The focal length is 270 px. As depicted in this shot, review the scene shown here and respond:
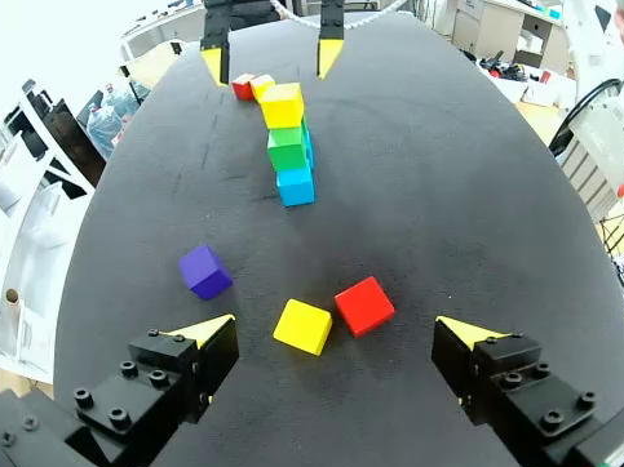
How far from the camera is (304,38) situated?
0.501m

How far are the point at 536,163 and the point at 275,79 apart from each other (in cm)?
41.6

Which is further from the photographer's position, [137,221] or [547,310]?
[137,221]

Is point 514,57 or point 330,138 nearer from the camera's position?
point 330,138

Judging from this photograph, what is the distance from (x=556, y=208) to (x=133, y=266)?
1.562 ft

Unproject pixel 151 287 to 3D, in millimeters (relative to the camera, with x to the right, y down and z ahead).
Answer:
(-161, 55, 236)

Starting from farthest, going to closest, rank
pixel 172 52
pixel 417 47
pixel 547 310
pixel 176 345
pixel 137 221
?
1. pixel 172 52
2. pixel 417 47
3. pixel 137 221
4. pixel 547 310
5. pixel 176 345

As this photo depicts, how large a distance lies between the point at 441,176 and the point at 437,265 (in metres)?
0.102

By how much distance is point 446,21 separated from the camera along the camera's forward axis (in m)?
1.755

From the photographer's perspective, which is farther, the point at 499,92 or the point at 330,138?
the point at 499,92

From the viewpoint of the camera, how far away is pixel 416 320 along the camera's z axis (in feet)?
0.629

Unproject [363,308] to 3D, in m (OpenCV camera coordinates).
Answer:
(0.034, 0.051, 0.176)

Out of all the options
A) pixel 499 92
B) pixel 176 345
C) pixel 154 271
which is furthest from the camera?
pixel 499 92

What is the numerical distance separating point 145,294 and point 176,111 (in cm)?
32.7

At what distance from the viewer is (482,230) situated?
219 mm

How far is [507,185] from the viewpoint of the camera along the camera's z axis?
0.239 m

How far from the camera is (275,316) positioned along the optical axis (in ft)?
0.687

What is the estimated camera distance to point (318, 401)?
0.172 m

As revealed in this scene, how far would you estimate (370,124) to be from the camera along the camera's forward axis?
31.0 centimetres

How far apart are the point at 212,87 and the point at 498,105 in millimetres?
491

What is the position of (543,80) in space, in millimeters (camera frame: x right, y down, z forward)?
(1811, -1207, 1301)

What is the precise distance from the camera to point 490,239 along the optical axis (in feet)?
0.699

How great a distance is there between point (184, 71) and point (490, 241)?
67.6 cm
